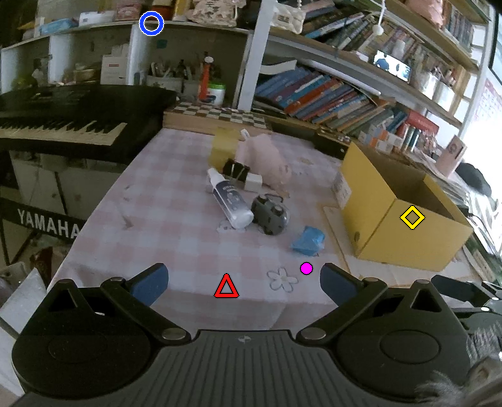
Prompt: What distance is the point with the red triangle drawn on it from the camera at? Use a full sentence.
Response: Along the camera's viewing axis, the point with the red triangle drawn on it is 25.6 cm out.

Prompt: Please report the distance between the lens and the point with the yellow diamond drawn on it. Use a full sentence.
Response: In this image, the depth of the point with the yellow diamond drawn on it is roughly 28.8 cm.

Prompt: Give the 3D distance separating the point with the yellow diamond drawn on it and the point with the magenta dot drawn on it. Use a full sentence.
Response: In the real scene, the point with the yellow diamond drawn on it and the point with the magenta dot drawn on it are separated by 17.7 cm, point to point.

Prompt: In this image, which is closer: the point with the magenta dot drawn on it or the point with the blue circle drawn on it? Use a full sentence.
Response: Comparing how far the point with the magenta dot drawn on it and the point with the blue circle drawn on it are from the camera, the nearer is the point with the magenta dot drawn on it.

